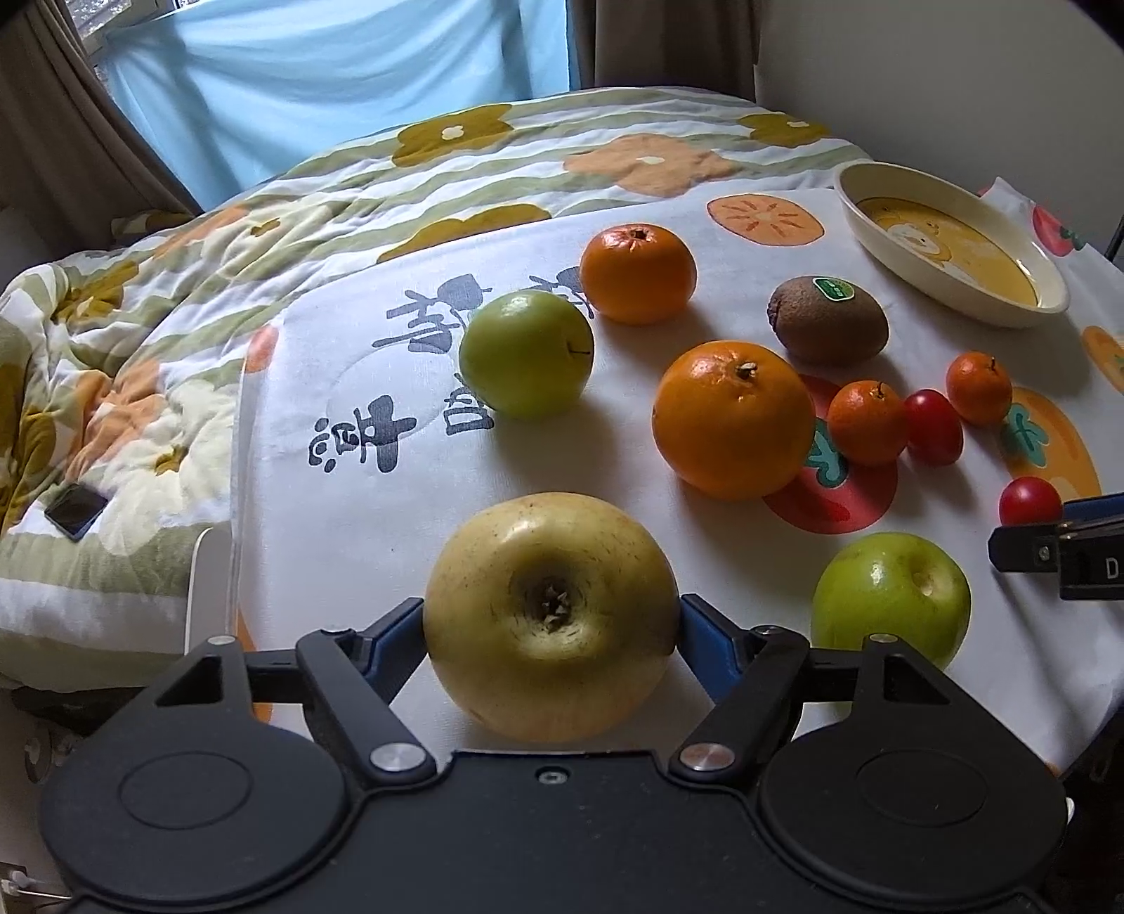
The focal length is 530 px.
the yellow apple seen at (x=552, y=601) width estimate (cm): 6.3
Euclidean distance the yellow apple seen at (x=552, y=601) to the yellow-green apple seen at (x=899, y=585) (cm): 9.4
the kiwi distance from lens (cm): 20.2
